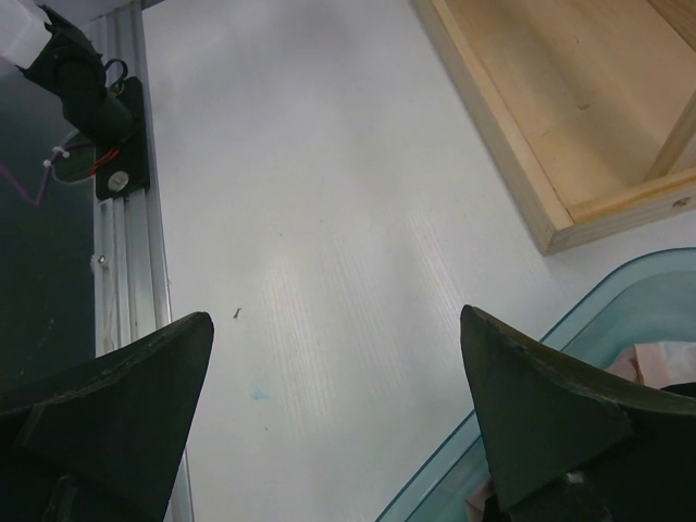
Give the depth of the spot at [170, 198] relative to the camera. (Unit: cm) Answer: It's roughly 50.8 cm from the lens.
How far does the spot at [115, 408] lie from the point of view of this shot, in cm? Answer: Maybe 8.8 cm.
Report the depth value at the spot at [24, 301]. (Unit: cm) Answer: Estimated at 49.5 cm.
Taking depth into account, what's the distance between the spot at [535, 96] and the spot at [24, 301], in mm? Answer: Somewhere around 615 mm.
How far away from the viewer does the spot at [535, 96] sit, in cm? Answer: Approximately 44.3 cm.
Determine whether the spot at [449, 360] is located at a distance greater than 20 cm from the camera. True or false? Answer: true
